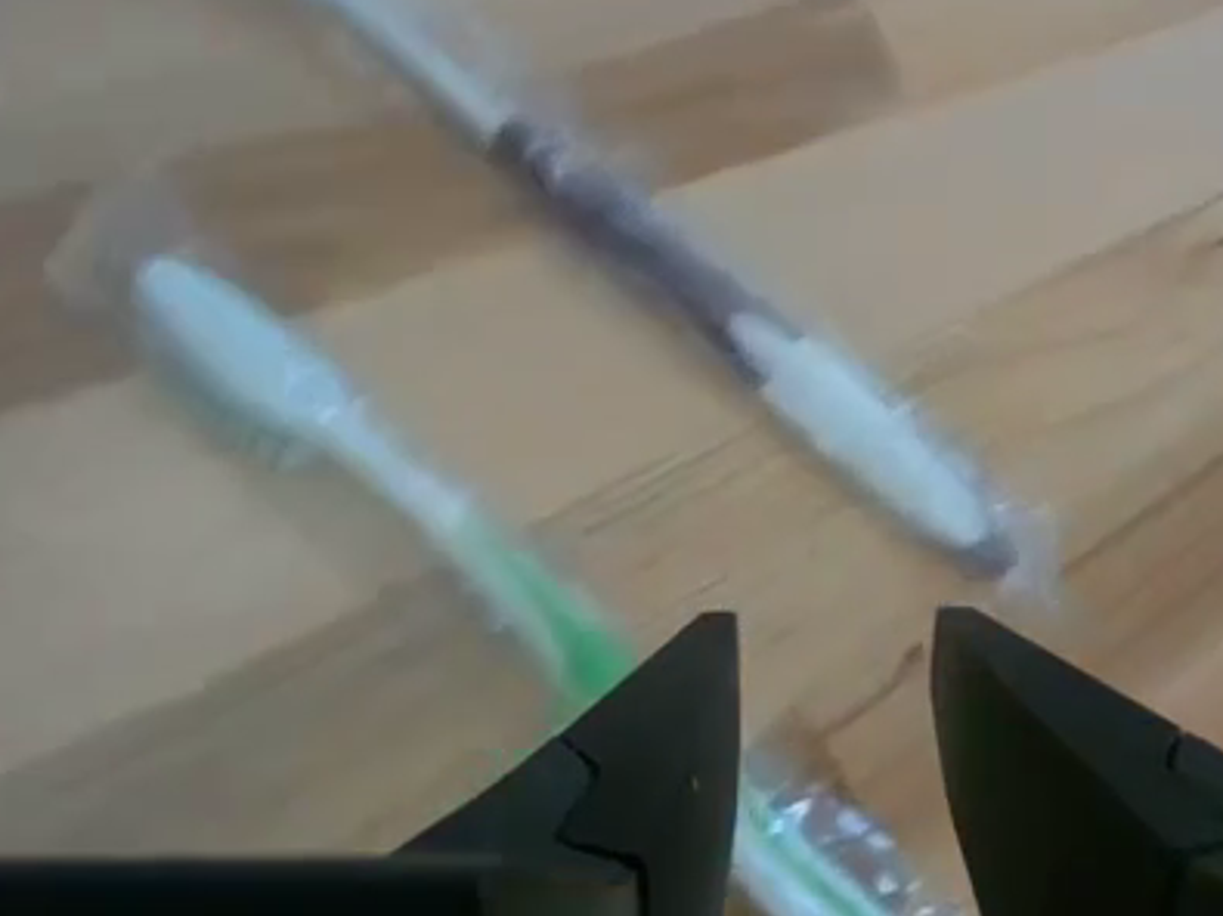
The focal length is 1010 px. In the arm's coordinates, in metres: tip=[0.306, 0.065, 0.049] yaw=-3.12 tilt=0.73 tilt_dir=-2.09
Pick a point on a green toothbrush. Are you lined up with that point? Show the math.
Green toothbrush: at (351, 447)
Where the gripper would land if it went straight down: (661, 679)
Offset right in the picture ≈ -0.051 m
Offset up in the picture ≈ 0.033 m
Picture right, in the arm's axes = (cos(yaw), sin(yaw)) = (cos(-3.12), sin(-3.12)) = (-1.000, -0.022)
Picture up, in the arm's axes = (-sin(yaw), cos(yaw)) = (0.022, -1.000)
Move = offset right · picture right + offset up · picture up = -0.051 · (-1.000, -0.022) + 0.033 · (0.022, -1.000) = (0.052, -0.032) m
New position = tip + move = (0.306, 0.065) + (0.052, -0.032) = (0.358, 0.033) m
Distance to move = √(0.052² + (-0.032)²) = 0.061 m
Lined up (within 0.02 m)? 0.061 ≥ 0.02, so no
